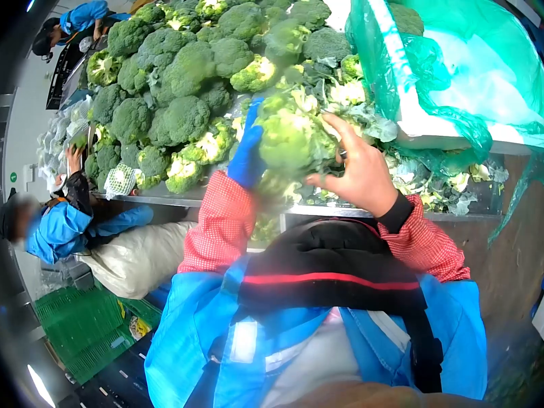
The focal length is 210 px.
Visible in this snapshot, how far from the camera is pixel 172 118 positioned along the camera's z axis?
1.371 ft

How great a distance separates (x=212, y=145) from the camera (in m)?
0.502

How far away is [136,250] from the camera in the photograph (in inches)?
39.72

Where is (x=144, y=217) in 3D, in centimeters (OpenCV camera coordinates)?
(-77.4, 8.2, 109.9)

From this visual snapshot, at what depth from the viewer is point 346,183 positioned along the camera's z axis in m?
0.260

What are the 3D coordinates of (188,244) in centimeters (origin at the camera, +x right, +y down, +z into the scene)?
(-15.5, 7.4, 36.2)

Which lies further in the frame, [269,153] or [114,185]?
[114,185]

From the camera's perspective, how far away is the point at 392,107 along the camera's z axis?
0.867 feet

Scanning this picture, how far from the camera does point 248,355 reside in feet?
0.491

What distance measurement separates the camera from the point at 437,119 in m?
0.210

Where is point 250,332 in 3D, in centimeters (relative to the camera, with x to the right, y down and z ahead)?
(-2.2, 12.1, 17.0)

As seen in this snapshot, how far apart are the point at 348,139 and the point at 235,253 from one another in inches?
10.64

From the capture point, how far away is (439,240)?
0.218 metres

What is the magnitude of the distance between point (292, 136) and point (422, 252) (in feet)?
0.802

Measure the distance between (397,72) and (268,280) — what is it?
340 mm

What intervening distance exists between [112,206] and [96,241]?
256 mm

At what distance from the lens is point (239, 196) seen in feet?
1.126

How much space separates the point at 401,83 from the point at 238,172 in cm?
29.6

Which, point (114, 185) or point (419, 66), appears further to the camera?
point (114, 185)

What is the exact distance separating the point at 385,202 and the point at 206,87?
0.468m
